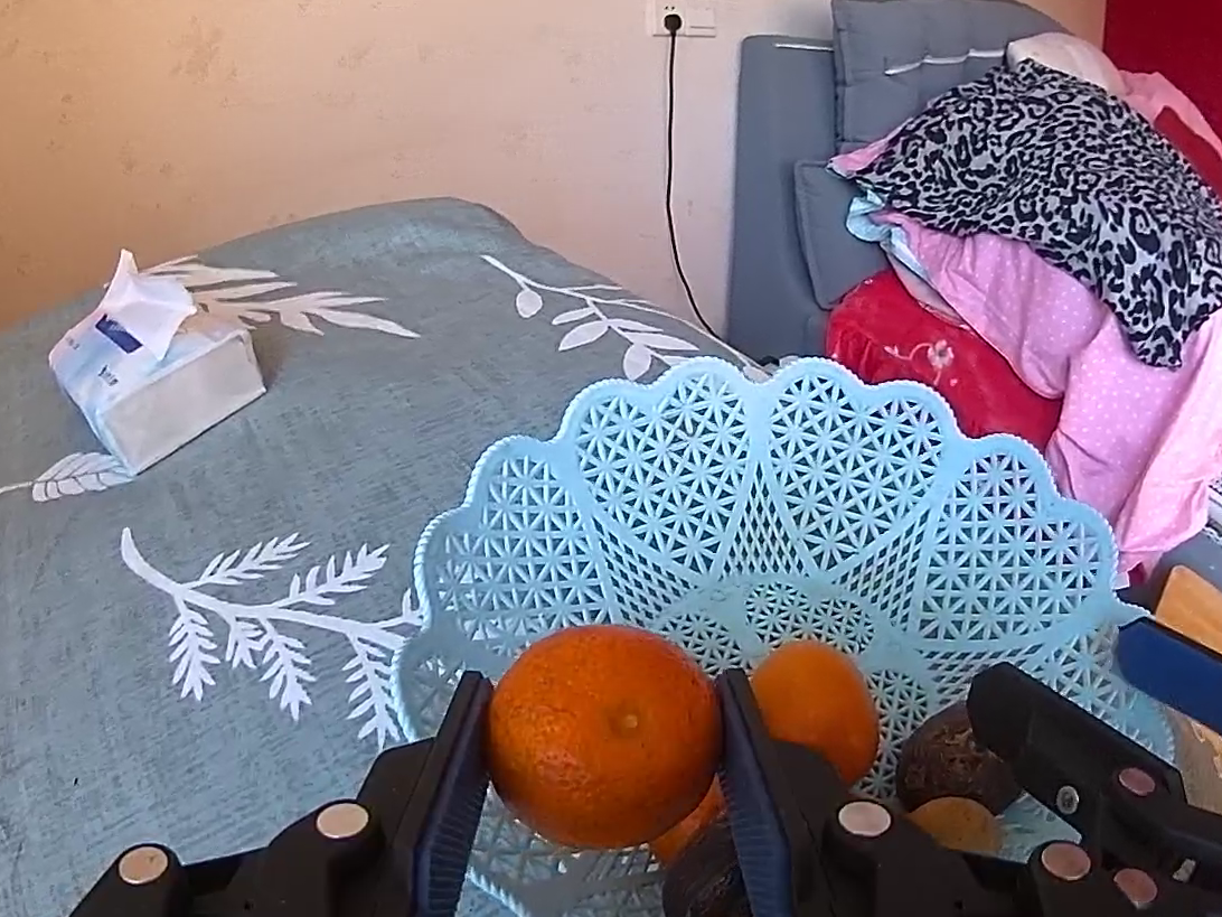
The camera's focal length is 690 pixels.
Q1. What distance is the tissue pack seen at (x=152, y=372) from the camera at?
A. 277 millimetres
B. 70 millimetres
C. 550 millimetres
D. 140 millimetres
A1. A

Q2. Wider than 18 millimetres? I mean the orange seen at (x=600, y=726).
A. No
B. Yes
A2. B

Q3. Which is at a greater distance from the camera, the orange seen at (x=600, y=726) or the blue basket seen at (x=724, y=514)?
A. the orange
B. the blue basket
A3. B

